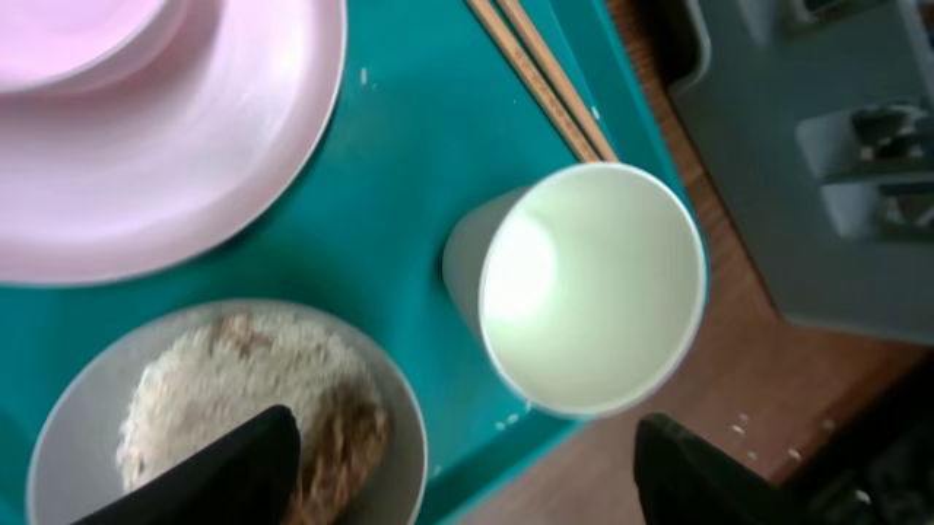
[INFO] Euclidean distance to the teal tray seen at 442,137 from fingertips: 145 mm.
[INFO] Euclidean distance to the plate seen at 151,161 from fingertips: 159 mm.
